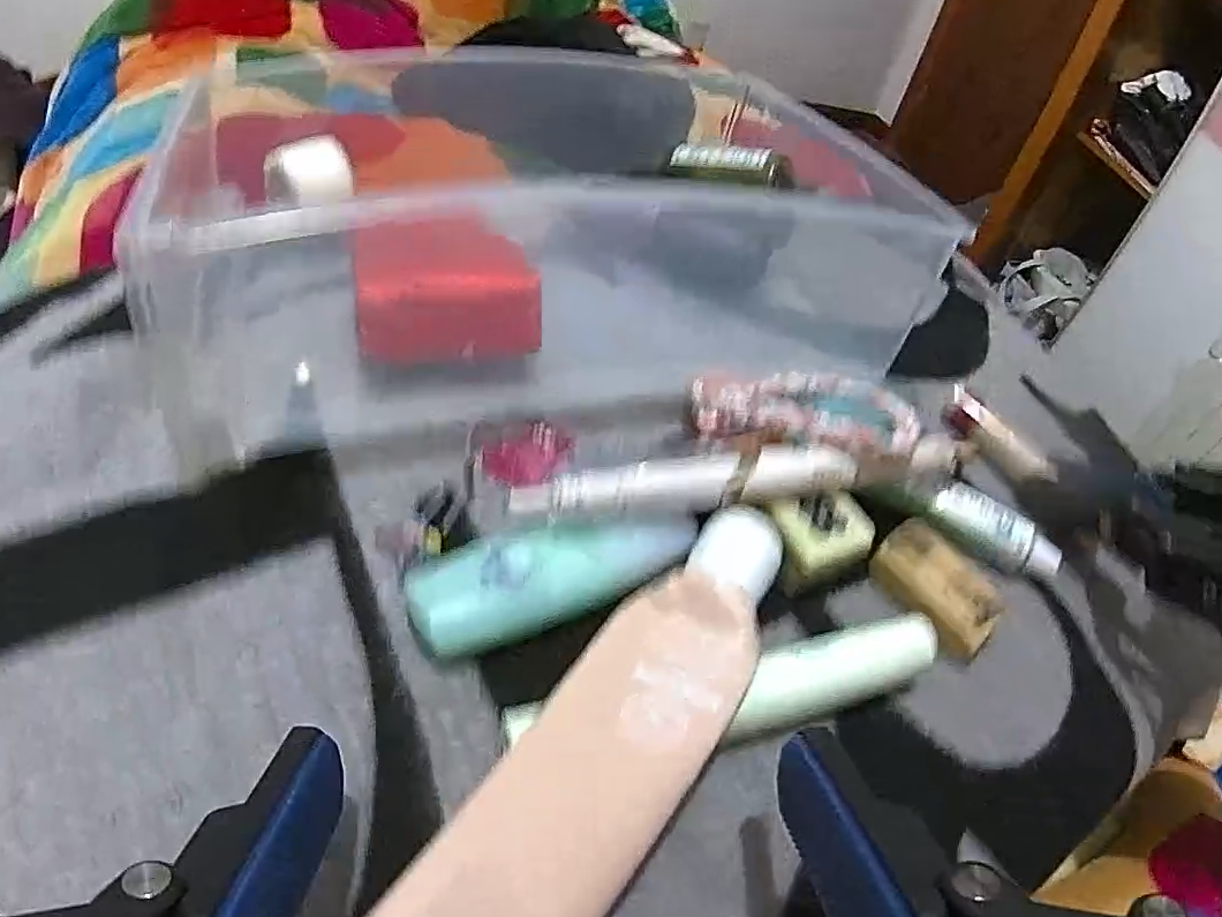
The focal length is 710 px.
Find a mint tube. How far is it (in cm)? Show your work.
Position in the image: (538, 583)
Edges: (411, 619), (694, 525)
Span in the image = sqrt((694 - 411)^2 + (619 - 525)^2) = 298 px
Real span: about 7.0 cm
Depth = focal length * real span / span in the image = 710 * 7.0 / 298 = 16.7 cm
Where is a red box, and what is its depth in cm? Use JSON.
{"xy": [446, 306], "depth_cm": 16.8}
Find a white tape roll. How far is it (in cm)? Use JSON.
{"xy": [314, 167], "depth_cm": 22.8}
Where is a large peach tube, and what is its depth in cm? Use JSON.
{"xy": [585, 802], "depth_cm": 11.5}
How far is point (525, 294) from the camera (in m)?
0.172
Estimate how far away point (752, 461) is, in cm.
16.8
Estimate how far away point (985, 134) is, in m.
1.638
